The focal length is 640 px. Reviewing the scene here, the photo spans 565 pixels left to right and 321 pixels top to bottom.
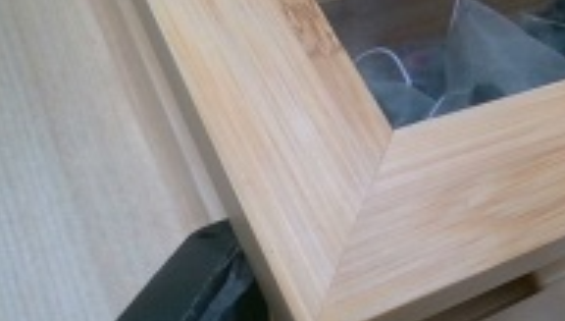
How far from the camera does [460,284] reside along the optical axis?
3.09 inches

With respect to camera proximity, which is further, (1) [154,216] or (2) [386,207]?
(1) [154,216]

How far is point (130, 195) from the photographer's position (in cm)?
20.6

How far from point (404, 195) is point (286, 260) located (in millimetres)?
18

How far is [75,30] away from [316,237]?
187mm

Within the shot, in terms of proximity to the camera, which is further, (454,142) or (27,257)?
(27,257)

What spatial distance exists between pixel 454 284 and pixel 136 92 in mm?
169

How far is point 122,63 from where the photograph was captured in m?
0.234

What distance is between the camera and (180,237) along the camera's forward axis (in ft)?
0.647

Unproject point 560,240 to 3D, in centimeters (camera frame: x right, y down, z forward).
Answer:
(3.7, 1.0, 7.9)

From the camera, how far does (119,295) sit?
18.8 cm

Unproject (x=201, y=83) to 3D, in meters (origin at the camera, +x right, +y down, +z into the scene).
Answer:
(-0.010, -0.010, 0.089)

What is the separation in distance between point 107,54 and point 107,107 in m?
0.023

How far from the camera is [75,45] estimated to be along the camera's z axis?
0.783ft

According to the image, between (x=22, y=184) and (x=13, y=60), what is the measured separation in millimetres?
49

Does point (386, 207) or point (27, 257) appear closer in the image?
point (386, 207)

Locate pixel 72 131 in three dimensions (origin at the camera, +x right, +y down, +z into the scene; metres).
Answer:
(-0.065, -0.009, 0.219)

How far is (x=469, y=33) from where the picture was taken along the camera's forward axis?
0.134 m

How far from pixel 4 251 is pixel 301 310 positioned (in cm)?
14.8

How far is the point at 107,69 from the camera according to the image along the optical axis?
0.232m

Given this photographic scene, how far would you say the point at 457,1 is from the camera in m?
0.157
